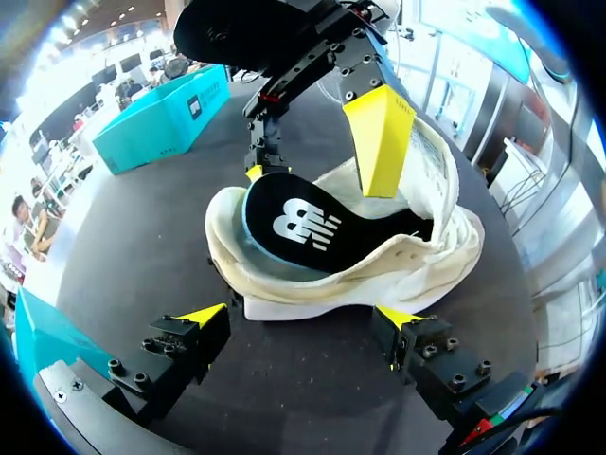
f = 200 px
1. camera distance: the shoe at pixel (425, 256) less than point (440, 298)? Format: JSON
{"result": true}
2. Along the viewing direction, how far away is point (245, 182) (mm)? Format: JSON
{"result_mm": 292}
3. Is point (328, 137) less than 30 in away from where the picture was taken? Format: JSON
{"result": true}
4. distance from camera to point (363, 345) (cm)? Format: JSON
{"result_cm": 16.4}
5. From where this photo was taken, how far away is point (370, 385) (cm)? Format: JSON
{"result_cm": 14.0}
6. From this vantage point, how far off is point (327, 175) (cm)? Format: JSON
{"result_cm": 14.5}
